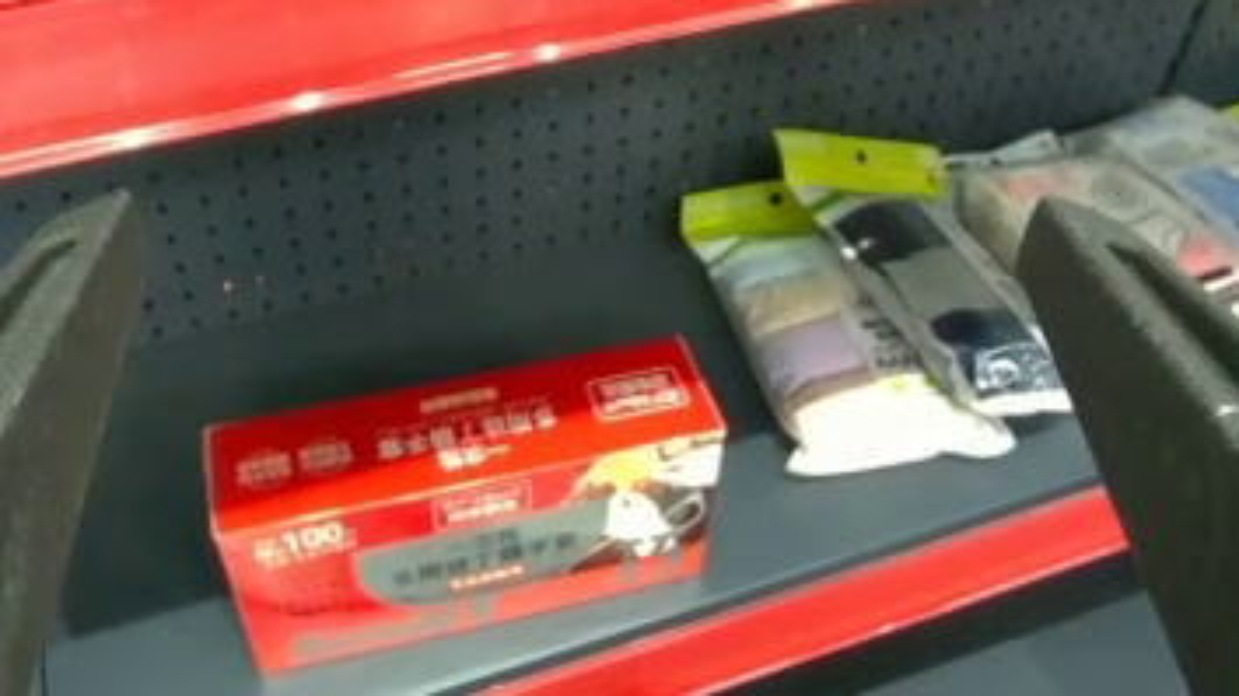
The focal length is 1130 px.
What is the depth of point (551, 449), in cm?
51.0
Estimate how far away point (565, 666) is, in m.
0.557
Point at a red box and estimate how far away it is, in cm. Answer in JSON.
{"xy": [439, 508], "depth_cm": 50.2}
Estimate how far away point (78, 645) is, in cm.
57.0
